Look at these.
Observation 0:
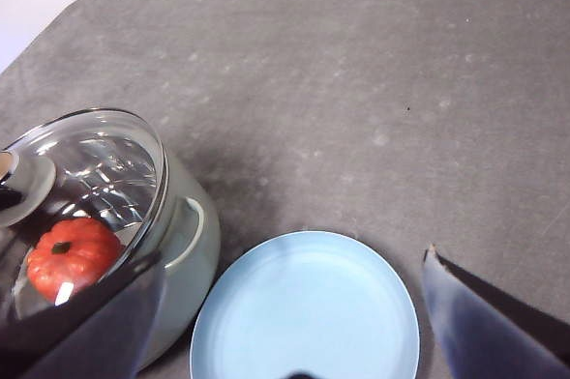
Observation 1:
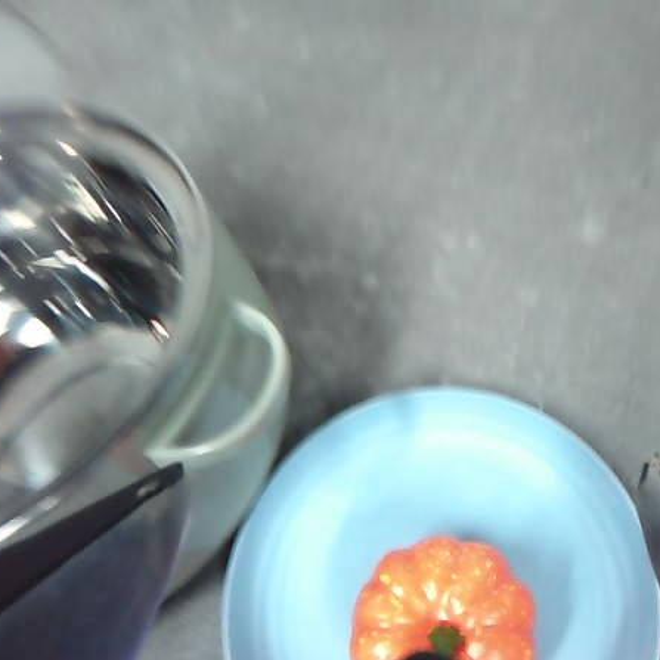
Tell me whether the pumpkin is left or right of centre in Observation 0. left
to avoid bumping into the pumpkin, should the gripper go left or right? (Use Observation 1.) left
